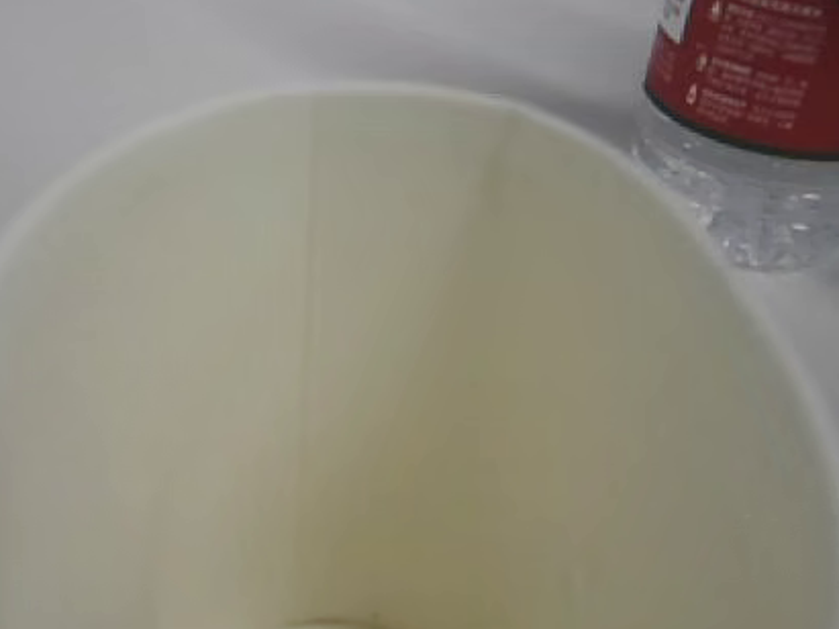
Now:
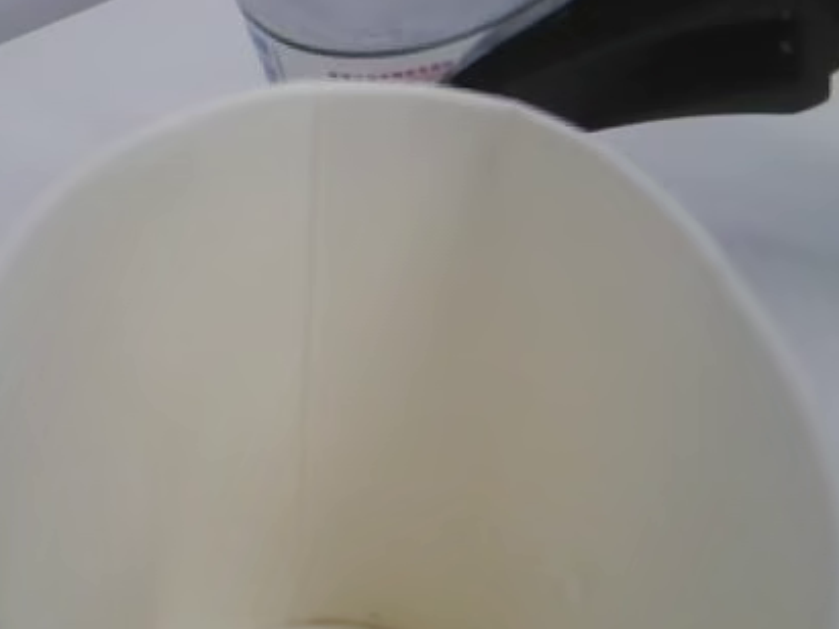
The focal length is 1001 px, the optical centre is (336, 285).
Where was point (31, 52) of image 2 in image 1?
out of view
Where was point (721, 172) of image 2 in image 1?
out of view
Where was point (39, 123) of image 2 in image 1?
out of view
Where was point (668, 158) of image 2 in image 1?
hidden
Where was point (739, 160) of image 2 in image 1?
out of view
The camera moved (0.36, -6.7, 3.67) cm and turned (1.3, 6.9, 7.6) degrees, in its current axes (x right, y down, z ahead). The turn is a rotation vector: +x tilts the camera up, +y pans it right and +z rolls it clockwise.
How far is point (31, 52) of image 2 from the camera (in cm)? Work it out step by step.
Match in image 1: out of view, so can't triangulate
Depth by eye ≈ 44.8 cm
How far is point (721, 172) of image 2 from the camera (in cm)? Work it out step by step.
Match in image 1: out of view, so can't triangulate
Depth by eye ≈ 39.3 cm
